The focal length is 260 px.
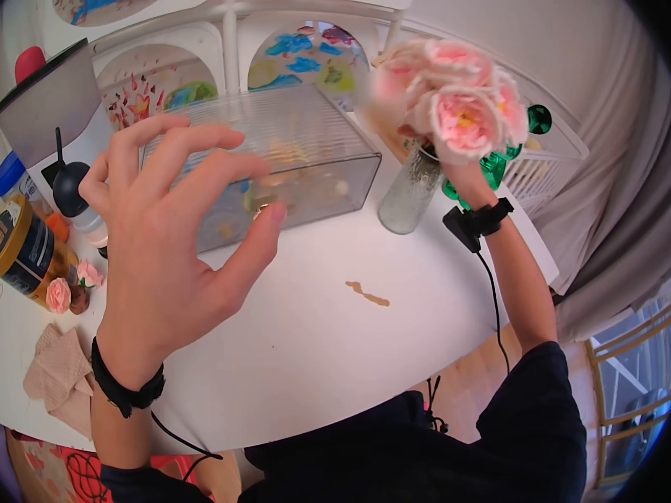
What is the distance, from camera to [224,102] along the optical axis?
55.9 cm

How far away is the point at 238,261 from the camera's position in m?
0.129

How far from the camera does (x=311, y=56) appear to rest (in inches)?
23.08

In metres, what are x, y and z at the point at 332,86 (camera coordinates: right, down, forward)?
(0.001, -0.505, 0.675)

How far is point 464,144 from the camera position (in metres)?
0.203

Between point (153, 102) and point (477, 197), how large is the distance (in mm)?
733

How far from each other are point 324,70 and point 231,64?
28.1cm

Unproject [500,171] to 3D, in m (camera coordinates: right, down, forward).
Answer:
(0.335, -0.155, 0.421)

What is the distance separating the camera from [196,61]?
42.5 centimetres

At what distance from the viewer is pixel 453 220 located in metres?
0.334

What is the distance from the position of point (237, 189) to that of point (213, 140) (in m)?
0.226

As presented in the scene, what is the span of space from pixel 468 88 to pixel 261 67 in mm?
602

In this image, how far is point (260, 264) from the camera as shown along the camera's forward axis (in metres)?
0.135

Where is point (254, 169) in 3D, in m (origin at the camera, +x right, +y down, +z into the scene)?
(-0.047, -0.048, 0.140)

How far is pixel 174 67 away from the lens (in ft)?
1.340

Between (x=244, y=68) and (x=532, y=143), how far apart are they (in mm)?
999

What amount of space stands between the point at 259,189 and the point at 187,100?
1.459ft

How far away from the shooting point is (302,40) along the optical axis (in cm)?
53.6
